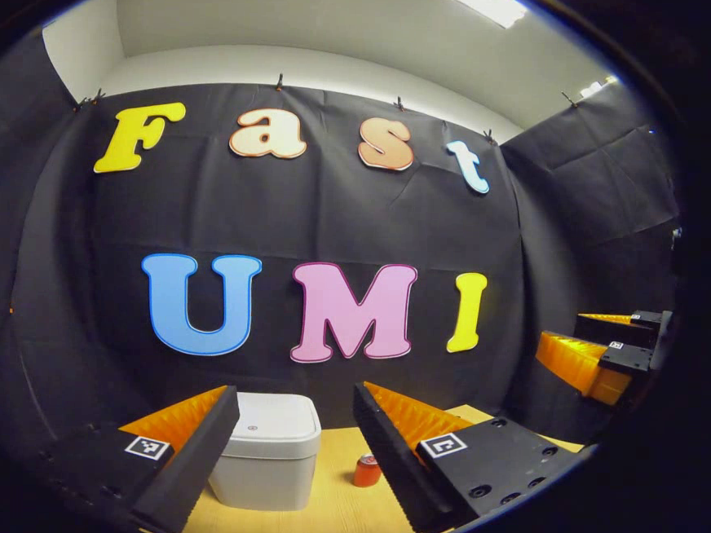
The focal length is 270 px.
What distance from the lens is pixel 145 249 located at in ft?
1.73

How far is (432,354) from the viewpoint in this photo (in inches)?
31.46

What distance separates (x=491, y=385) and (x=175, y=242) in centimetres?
131.1

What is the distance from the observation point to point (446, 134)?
2.921ft

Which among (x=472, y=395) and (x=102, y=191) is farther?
(x=472, y=395)

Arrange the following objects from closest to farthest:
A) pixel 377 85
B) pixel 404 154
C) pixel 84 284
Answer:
pixel 84 284 → pixel 404 154 → pixel 377 85

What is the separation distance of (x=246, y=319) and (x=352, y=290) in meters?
0.30

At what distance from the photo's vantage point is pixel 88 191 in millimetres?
446

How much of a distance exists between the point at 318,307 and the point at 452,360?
540mm

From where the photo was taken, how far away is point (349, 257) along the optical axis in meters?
0.71

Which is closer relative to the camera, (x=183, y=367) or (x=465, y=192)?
(x=183, y=367)

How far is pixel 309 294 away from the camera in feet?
2.21

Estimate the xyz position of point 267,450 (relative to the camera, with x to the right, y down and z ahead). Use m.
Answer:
(-0.101, 0.289, 0.258)

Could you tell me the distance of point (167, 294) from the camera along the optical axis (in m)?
0.55

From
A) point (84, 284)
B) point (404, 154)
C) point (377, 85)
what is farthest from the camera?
point (377, 85)

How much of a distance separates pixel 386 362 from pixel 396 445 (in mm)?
721

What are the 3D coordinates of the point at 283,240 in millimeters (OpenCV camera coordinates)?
(-187, -79, 658)

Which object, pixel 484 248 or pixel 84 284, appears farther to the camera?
pixel 484 248

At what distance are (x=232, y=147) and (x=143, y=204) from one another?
0.32m

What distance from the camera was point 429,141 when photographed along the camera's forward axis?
85.0 cm

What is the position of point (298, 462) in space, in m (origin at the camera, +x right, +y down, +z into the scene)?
(-0.059, 0.321, 0.267)

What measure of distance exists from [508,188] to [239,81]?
1.21m

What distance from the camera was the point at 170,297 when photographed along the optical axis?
548 mm
